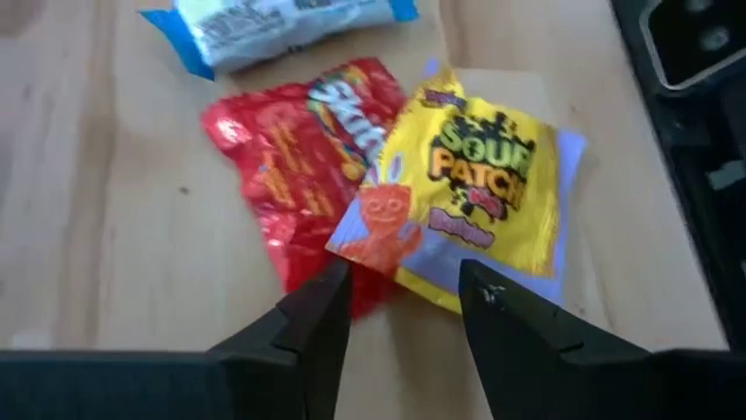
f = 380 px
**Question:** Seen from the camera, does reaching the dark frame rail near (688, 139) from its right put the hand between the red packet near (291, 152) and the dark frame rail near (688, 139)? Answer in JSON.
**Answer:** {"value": "no"}

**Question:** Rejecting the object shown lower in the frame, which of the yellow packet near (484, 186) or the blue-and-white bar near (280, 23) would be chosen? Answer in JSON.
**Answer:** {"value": "the blue-and-white bar"}

